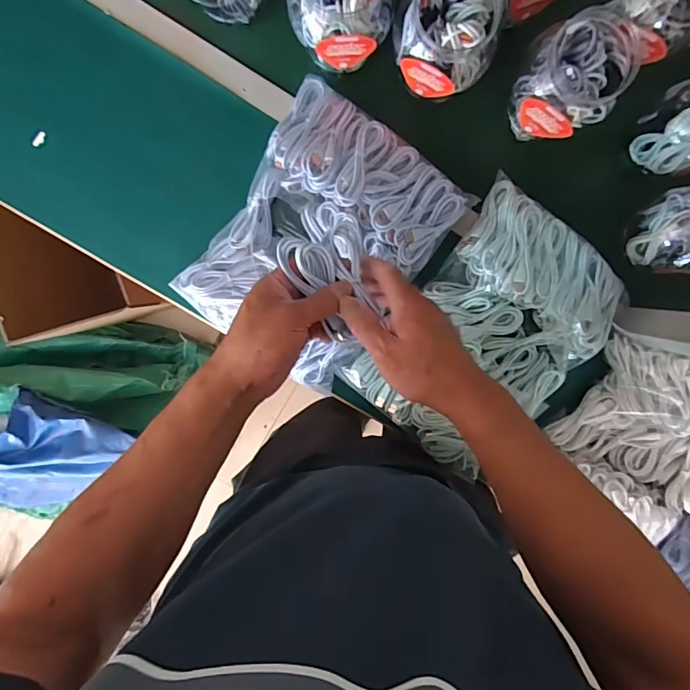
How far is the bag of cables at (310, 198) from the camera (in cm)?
58.6
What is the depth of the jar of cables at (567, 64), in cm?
51.6
